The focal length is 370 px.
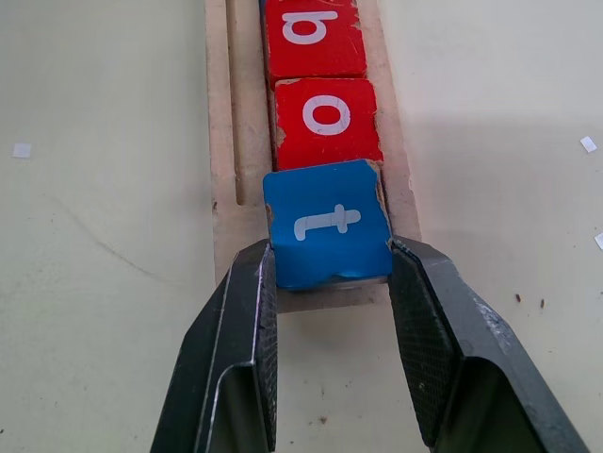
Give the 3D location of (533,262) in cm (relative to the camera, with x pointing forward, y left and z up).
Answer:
(11.8, -7.6, -1.2)

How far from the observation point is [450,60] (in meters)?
0.137

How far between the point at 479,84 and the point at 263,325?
12.2 centimetres

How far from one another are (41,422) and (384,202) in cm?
11.2

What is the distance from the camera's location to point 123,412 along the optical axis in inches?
3.93

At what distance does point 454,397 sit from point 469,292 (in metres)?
0.018

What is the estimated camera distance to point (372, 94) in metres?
0.112

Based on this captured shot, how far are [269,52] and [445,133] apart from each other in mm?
66

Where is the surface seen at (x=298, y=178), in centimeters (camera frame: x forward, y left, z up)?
(10.0, 0.0, 1.3)

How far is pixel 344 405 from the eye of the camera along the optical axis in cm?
10.0

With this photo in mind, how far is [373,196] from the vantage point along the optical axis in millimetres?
99

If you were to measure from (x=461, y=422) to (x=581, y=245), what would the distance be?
91 mm

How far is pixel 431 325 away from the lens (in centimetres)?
6.6

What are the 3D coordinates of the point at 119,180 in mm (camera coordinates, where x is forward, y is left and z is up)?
(117, 56, 14)

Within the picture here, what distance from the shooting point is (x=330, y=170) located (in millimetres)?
102

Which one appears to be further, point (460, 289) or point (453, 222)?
point (453, 222)

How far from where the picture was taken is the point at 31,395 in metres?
0.100

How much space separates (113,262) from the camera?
0.362 feet

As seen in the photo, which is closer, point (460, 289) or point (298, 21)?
point (460, 289)

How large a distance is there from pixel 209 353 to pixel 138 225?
0.065m
